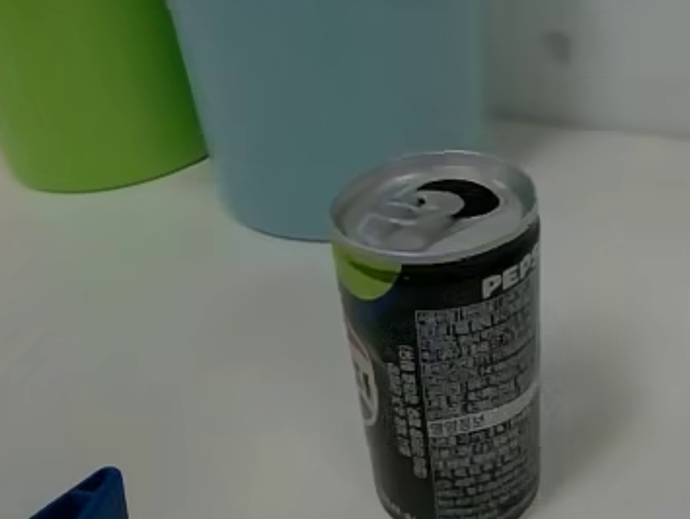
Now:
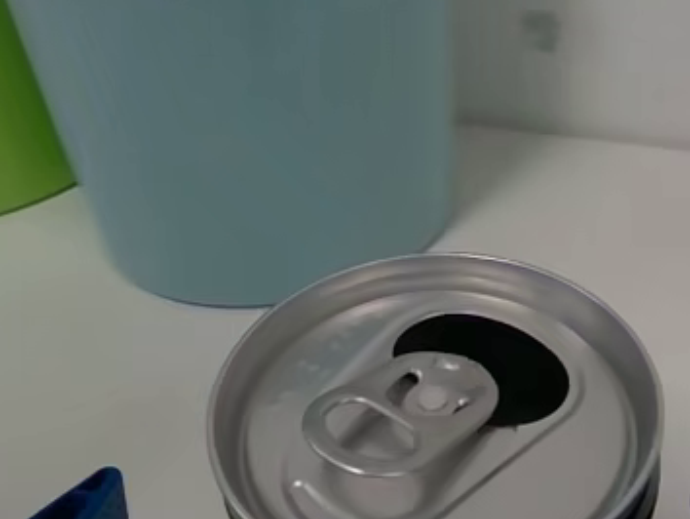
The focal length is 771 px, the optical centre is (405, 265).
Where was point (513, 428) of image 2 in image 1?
[470, 217]
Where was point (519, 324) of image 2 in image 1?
[476, 181]
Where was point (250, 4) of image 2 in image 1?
[340, 24]
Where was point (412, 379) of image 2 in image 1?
[422, 201]
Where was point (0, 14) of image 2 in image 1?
[158, 32]
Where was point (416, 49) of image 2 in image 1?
[453, 56]
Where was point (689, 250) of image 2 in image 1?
[657, 207]
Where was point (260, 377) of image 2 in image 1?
[350, 200]
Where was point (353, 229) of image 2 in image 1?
hidden
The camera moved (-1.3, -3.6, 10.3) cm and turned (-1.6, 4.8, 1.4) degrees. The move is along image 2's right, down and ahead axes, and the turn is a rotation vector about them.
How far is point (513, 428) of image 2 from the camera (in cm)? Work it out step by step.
In image 1: (470, 217)
Lens distortion: small
With the camera's turn undone = (470, 217) rotated by (1.6, -4.8, -1.4) degrees = (404, 195)
Parallax in y = 195 - 428 = -233 px
Pixels from centre = 195 - 265 = -70 px
Depth = (focal length * move down - pixels from centre * move ahead) / parallax = (771 * (-3.6) - (-70) * 10.3) / (-233) = (-2775.6 - (-721)) / (-233) = -2054.6 / (-233) = 8.8 cm
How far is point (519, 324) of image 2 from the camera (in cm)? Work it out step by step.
In image 1: (476, 181)
Lens distortion: small
With the camera's turn undone = (476, 181) rotated by (1.6, -4.8, -1.4) degrees = (409, 159)
Parallax in y = 159 - 324 = -165 px
Pixels from centre = 159 - 265 = -106 px
Depth = (focal length * move down - pixels from centre * move ahead) / parallax = (771 * (-3.6) - (-106) * 10.3) / (-165) = (-2775.6 - (-1091.8)) / (-165) = -1683.8 / (-165) = 10.2 cm
